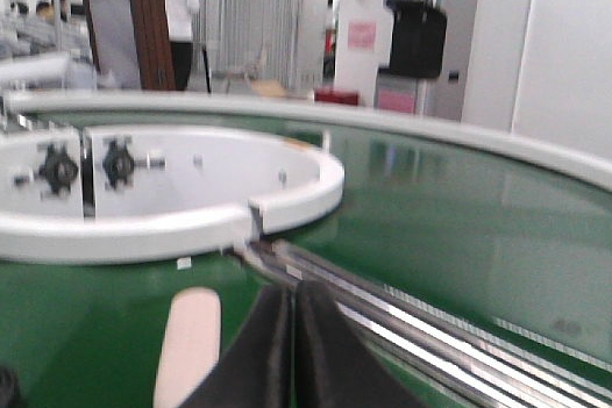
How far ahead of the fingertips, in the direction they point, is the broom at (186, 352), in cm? 20.6
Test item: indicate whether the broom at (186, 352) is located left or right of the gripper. left
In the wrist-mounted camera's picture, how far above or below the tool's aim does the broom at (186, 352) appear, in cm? down by 16.7
